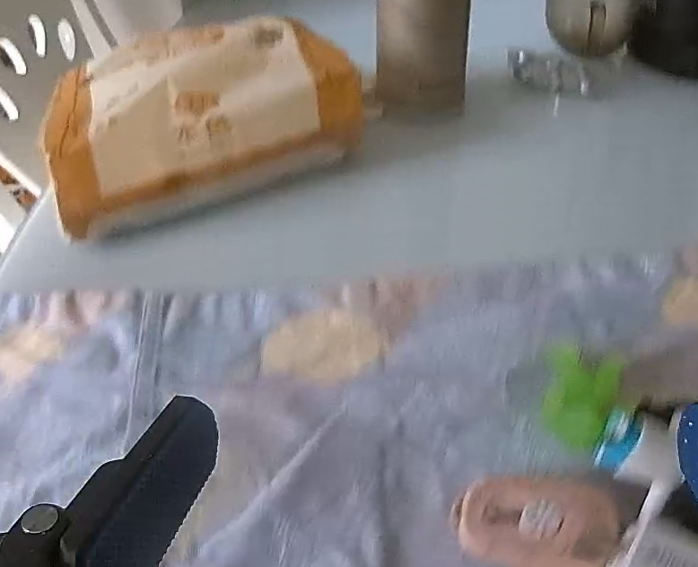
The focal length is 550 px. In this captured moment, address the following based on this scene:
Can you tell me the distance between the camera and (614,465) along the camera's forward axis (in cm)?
17.4

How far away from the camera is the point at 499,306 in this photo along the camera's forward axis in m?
0.254

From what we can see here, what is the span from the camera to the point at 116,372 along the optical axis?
0.235 metres

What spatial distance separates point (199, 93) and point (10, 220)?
0.840 ft

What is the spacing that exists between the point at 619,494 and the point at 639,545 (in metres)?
0.041

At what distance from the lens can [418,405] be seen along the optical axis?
21.7 cm

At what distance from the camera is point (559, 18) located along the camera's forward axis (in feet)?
1.555

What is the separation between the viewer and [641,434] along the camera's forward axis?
0.166 meters

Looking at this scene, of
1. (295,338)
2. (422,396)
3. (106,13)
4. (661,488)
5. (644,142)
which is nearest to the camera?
(661,488)

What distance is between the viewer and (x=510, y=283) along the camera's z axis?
26.5cm

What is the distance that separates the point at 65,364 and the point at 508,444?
0.664 ft

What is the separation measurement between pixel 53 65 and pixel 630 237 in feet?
2.005

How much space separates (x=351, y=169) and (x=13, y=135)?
36.1cm

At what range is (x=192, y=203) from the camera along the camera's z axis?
31.8 cm

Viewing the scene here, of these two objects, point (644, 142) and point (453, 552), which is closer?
point (453, 552)

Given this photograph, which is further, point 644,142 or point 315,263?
point 644,142

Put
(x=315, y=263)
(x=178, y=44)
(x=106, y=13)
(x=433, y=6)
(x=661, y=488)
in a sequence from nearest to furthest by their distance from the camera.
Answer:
(x=661, y=488) → (x=315, y=263) → (x=178, y=44) → (x=433, y=6) → (x=106, y=13)

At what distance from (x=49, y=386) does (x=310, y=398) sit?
0.127 m

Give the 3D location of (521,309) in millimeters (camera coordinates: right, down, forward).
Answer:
(81, 13, 252)

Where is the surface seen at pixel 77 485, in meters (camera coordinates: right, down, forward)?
(-0.112, 0.081, 0.193)

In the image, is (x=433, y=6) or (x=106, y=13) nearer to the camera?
(x=433, y=6)

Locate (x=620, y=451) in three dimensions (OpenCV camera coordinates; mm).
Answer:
(93, 61, 171)

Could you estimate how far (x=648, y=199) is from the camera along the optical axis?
12.39 inches
